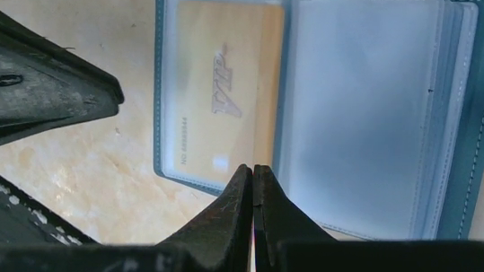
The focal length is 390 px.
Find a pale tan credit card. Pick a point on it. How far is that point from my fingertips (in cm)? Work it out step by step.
Where the fingertips would meet: at (255, 172), depth ≈ 14.9 cm
Pale tan credit card: at (230, 32), depth ≈ 18.1 cm
Forward = object depth - fingertip depth = 18.1 - 14.9 = 3.2 cm
Right of the fingertips ≈ -1.3 cm
Down from the fingertips ≈ -6.0 cm
Total distance = sqrt(forward^2 + right^2 + down^2) = sqrt(3.2^2 + (-1.3)^2 + (-6.0)^2) = 6.9 cm
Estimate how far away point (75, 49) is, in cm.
23.6
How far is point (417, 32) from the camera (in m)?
0.140
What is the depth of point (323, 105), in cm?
16.2
